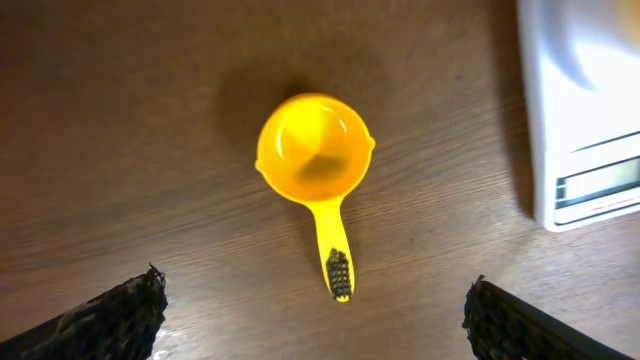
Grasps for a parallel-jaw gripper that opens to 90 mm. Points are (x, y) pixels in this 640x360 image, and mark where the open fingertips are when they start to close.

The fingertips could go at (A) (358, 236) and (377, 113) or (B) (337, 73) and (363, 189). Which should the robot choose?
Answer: B

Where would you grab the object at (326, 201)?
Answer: [[252, 170], [376, 154]]

